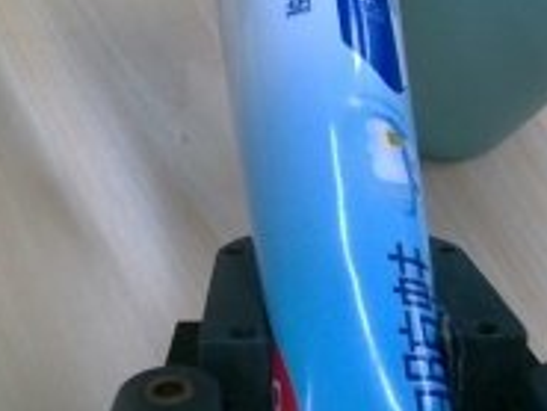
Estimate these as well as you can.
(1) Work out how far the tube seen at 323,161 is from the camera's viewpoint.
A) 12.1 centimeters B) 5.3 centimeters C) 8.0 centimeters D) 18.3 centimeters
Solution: C) 8.0 centimeters
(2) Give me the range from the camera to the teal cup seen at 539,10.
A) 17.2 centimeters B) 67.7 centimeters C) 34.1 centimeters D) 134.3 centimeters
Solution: A) 17.2 centimeters
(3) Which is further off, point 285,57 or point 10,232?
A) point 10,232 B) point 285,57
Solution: A) point 10,232
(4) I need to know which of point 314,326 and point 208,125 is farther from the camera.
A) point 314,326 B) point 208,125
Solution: B) point 208,125
